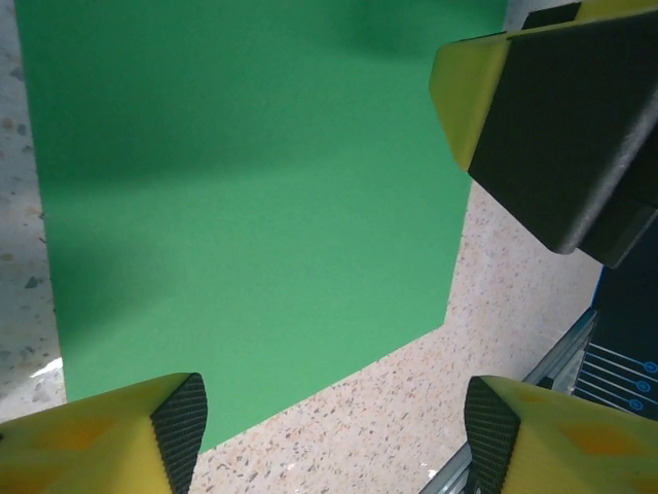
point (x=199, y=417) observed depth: 9cm
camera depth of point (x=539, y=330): 42cm
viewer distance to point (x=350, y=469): 22cm
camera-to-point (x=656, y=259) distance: 58cm
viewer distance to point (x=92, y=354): 10cm
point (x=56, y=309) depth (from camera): 9cm
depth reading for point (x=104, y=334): 10cm
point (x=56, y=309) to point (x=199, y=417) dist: 4cm
